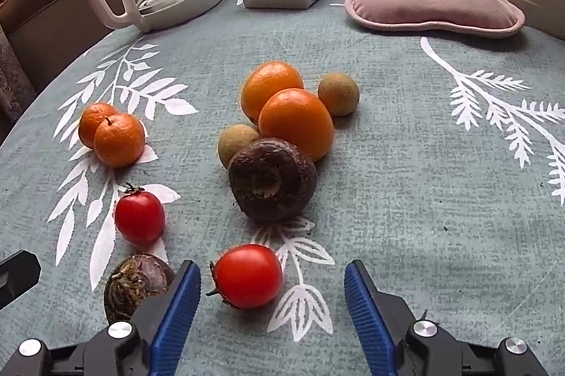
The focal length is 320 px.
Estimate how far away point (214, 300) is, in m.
0.140
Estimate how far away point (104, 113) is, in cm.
22.6
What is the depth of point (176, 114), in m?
0.242
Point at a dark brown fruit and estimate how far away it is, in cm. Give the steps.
Pixel: (272, 178)
Edges: (235, 198), (310, 160)
Apparent size = sqrt((310 - 235)**2 + (198 - 160)**2) = 84 px
Physical size ~ 4.1 cm
Depth = focal length * physical size / apparent size = 320 * 4.1 / 84 = 15.6 cm
